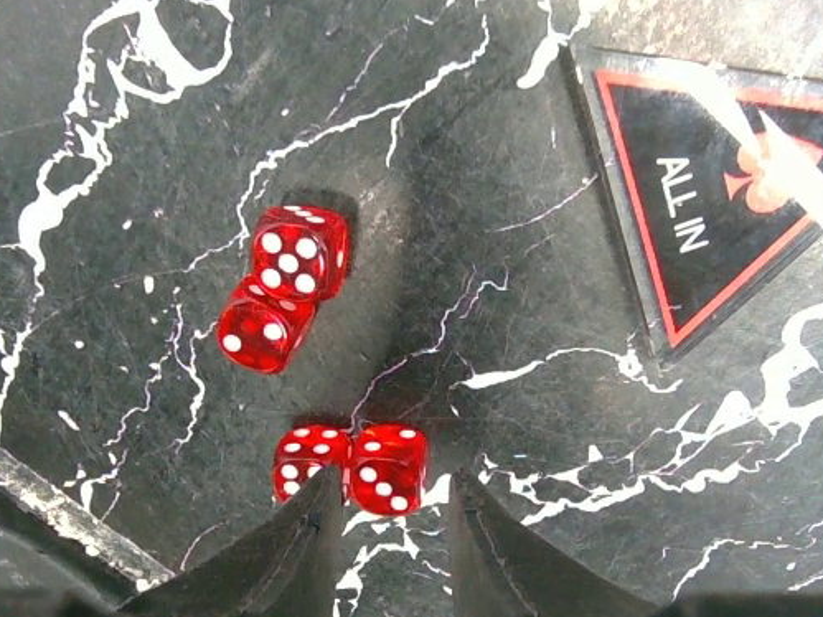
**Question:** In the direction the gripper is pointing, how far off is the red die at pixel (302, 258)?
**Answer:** 2.8 centimetres.

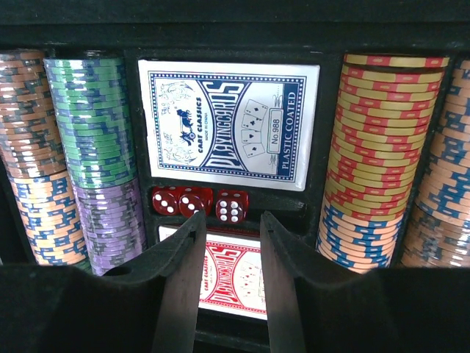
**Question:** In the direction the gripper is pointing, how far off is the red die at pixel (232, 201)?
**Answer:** 1.9 centimetres.

